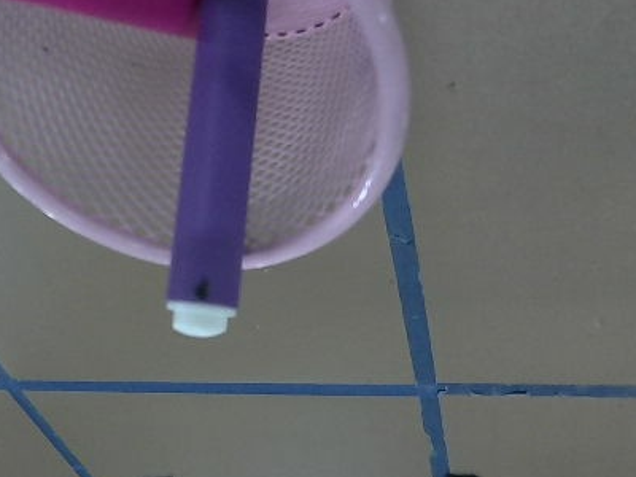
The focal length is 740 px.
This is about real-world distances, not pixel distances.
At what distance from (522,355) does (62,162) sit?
0.23 meters

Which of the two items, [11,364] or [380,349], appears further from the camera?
[11,364]

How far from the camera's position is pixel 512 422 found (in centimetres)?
37.5

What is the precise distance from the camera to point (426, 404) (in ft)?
1.23

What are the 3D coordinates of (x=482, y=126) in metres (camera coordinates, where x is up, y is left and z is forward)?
(0.037, -0.054, 0.251)

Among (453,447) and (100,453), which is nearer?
(453,447)

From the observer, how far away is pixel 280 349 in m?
0.36

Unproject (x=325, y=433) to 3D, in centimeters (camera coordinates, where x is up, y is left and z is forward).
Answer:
(-10.8, -0.4, 40.8)

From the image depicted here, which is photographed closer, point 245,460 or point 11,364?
point 11,364

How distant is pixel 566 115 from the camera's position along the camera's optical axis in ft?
0.80

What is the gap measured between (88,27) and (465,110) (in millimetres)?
124

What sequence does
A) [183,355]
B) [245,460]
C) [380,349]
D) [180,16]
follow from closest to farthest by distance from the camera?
[180,16] → [380,349] → [183,355] → [245,460]

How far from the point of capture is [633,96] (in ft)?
0.78

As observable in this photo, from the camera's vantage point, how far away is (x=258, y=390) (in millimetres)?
385

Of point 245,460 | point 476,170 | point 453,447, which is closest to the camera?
point 476,170

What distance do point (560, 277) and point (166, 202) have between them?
0.18m

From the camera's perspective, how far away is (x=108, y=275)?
13.15 inches

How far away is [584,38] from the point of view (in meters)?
0.23

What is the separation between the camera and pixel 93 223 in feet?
0.56

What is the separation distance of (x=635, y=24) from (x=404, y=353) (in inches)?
6.97

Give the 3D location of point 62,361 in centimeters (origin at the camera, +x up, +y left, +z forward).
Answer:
(-6.8, 14.0, 39.3)

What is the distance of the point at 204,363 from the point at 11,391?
13.5 cm

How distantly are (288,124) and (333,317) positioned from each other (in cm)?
15.3
